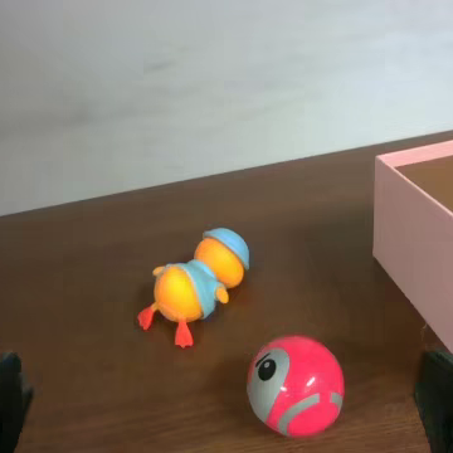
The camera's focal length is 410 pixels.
Is the toy duck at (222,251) positioned on the right or on the left of the ball, as seen in the image? left
Direction in the image for moving the toy duck to the ball? Answer up or down. down
does moving the toy duck to the ball mean bringing it closer to the camera or farther from the camera? closer
